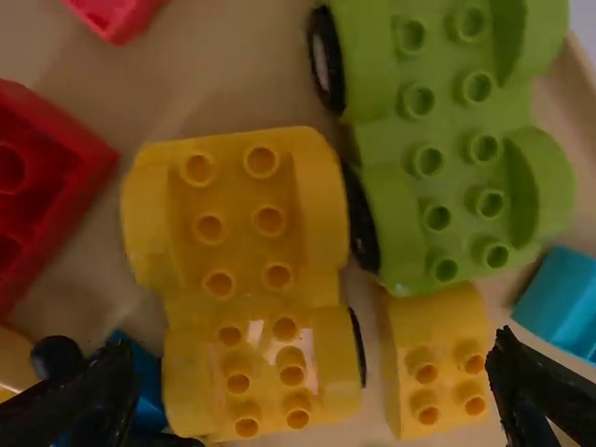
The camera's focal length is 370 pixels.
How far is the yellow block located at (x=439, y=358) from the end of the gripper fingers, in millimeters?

50 millimeters.

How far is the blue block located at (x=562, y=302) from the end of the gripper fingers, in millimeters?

93 millimeters.

